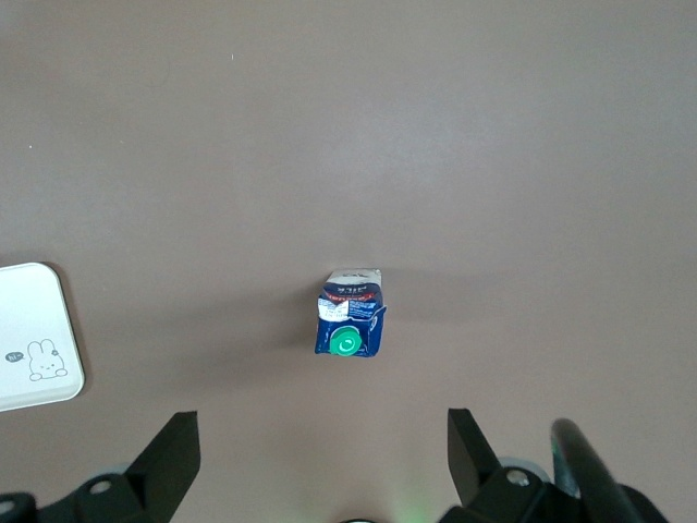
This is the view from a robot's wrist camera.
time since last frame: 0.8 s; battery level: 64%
Prompt: Left or right of the claw is the milk at (351,316)?
Response: right

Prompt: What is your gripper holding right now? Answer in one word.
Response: Nothing

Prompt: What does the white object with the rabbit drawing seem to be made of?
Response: Smooth, hard plastic

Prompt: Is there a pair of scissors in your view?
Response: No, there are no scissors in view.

Prompt: From where this photo was taken, how far away is the milk at (351,316) in mm? Roughly is fine.
Response: about 448 millimeters

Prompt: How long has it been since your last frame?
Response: 0.8 s

